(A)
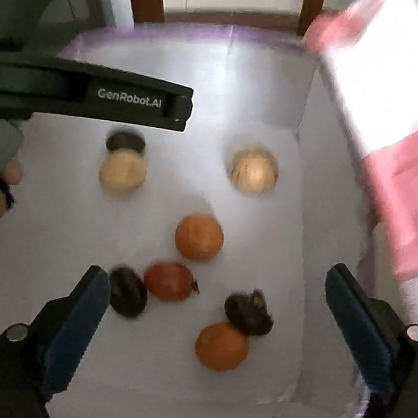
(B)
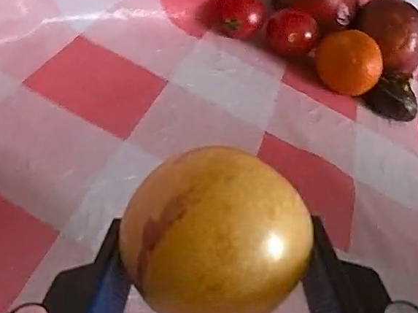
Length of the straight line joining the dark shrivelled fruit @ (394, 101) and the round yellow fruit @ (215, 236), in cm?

about 24.5 centimeters

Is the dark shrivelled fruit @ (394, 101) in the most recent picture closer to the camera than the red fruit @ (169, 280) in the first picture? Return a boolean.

false

